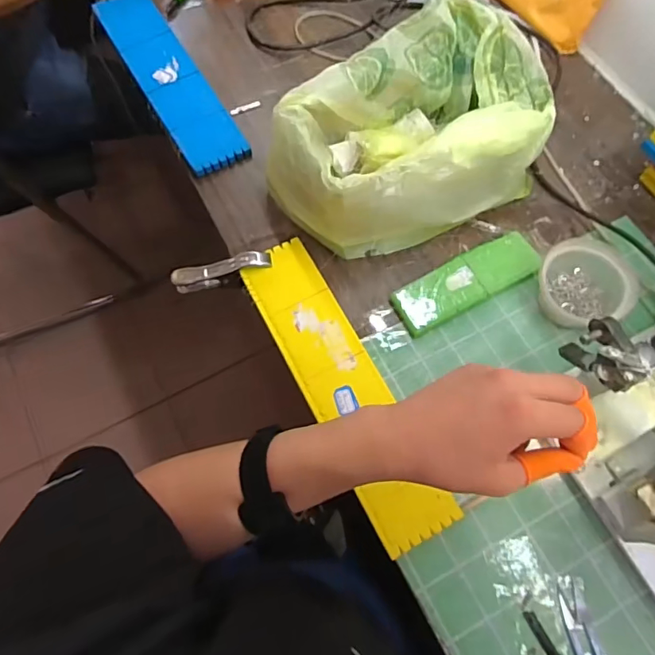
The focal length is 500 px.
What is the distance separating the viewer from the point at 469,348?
55.7 cm

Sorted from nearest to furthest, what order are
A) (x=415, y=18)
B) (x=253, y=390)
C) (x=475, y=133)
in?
(x=475, y=133)
(x=415, y=18)
(x=253, y=390)

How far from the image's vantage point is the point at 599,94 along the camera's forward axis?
2.317 ft

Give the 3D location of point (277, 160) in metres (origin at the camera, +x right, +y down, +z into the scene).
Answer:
(-0.056, -0.187, 0.559)

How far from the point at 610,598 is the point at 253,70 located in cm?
74.6

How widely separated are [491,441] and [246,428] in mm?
959

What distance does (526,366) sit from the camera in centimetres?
54.9

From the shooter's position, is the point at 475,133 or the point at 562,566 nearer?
the point at 562,566

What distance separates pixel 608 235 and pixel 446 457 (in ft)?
1.422

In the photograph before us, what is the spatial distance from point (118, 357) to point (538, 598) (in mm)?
1086

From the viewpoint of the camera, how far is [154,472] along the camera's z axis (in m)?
0.367

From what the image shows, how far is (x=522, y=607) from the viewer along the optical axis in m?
0.461

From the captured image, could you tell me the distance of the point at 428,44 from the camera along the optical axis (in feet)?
1.893

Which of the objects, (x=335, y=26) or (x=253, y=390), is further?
(x=253, y=390)

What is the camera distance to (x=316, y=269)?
578 mm

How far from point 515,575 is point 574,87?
0.636 metres

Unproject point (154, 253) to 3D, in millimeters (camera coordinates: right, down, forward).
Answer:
(-474, -204, 1376)

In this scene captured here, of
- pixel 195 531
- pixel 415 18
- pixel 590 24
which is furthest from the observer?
pixel 590 24

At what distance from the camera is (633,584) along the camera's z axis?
0.474 m

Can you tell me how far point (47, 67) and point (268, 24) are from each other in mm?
379

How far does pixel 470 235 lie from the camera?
2.027 feet

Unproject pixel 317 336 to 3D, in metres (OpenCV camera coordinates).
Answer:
(-0.011, 0.010, 0.543)

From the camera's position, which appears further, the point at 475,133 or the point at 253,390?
the point at 253,390
